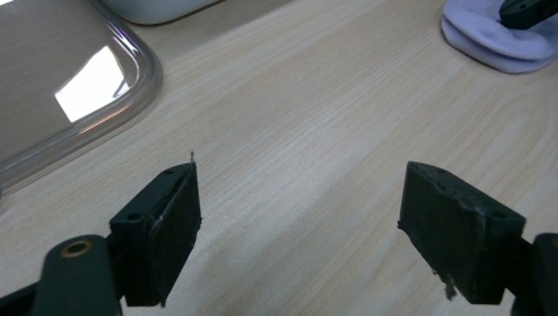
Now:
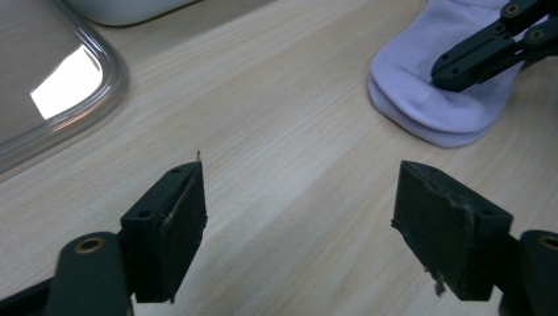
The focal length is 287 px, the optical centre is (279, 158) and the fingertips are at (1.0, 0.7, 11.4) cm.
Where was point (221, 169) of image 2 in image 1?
[253, 162]
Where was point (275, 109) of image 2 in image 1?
[304, 104]
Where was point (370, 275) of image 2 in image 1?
[402, 268]
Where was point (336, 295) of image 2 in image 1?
[368, 286]
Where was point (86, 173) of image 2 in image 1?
[125, 164]
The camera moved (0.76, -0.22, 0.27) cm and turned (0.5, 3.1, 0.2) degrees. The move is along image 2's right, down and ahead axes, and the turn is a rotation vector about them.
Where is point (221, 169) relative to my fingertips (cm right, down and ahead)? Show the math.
In image 1: (253, 162)
Lens distortion: small
Corrected for the turn = (253, 162) rotated by (-0.5, -3.1, -0.2) degrees = (237, 165)
Shift in x = 237 - 221 = 16 px
Pixels from centre = 237 - 279 = -42 px
Depth = (focal length * move right - pixels from centre * move ahead) / shift = (287 * 0.76 - (-42) * 0.27) / 16 = (218.12 - (-11.34)) / 16 = 229.46 / 16 = 14.3 cm
Right of the camera = (x - centre x) * depth / focal length = (221 - 279) * 14.3 / 287 = -2.9 cm
Down from the camera = (y - centre y) * depth / focal length = (169 - 158) * 14.3 / 287 = 0.5 cm
Offset = (right, down, depth) - fingertips = (-2.9, 0.5, 14.3) - (1.0, 0.7, 11.4) = (-3.9, -0.2, 2.9) cm
Between the fingers? no
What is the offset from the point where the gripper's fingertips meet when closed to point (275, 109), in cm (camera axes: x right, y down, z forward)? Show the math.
In image 1: (304, 104)
Lens distortion: small
Corrected for the turn = (304, 104) rotated by (-0.5, -3.1, -0.2) degrees = (288, 107)
Shift in x = 288 - 275 = 13 px
Pixels from centre = 288 - 279 = 9 px
Depth = (focal length * move right - pixels from centre * move ahead) / shift = (287 * 0.76 - 9 * 0.27) / 13 = (218.12 - 2.43) / 13 = 215.69 / 13 = 16.6 cm
Right of the camera = (x - centre x) * depth / focal length = (275 - 279) * 16.6 / 287 = -0.2 cm
Down from the camera = (y - centre y) * depth / focal length = (109 - 158) * 16.6 / 287 = -2.8 cm
Offset = (right, down, depth) - fingertips = (-0.2, -2.8, 16.6) - (1.0, 0.7, 11.4) = (-1.2, -3.5, 5.2) cm
Between the fingers? no
